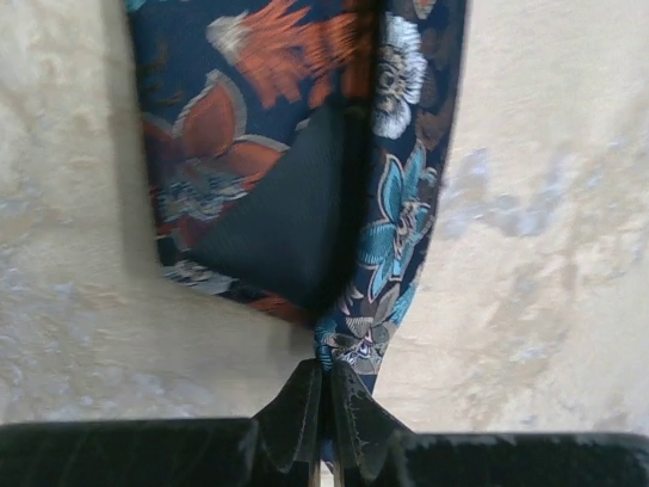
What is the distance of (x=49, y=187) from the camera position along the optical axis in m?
0.11

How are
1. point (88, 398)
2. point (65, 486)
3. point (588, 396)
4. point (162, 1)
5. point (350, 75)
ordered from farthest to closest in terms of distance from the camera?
1. point (588, 396)
2. point (88, 398)
3. point (350, 75)
4. point (162, 1)
5. point (65, 486)

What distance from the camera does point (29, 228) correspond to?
10.8 cm

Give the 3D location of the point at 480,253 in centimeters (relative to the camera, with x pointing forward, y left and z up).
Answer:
(17.7, -5.3, -0.3)

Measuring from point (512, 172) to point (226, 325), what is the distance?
0.10 meters

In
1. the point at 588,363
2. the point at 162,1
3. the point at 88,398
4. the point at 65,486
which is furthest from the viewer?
the point at 588,363

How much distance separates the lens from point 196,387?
0.493ft

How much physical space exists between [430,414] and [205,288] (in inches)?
5.16

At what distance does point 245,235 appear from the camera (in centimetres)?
11.8

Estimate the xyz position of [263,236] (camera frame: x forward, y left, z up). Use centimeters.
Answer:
(12.0, 1.4, 0.2)

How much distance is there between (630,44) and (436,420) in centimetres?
15.8

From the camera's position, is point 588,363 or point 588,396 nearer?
point 588,363

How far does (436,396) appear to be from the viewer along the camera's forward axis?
0.21 metres

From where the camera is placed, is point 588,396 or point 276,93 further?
point 588,396

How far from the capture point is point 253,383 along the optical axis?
0.16 metres

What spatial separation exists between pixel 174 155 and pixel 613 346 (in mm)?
247

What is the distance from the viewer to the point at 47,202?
0.11 meters

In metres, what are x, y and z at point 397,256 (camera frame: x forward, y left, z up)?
(0.132, -0.019, -0.003)

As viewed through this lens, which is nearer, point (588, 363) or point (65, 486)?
point (65, 486)

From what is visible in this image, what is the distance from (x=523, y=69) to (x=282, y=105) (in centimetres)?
7.7

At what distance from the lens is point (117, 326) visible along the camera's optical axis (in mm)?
129

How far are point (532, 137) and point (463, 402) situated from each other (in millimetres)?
119

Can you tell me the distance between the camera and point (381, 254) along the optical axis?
0.13 m
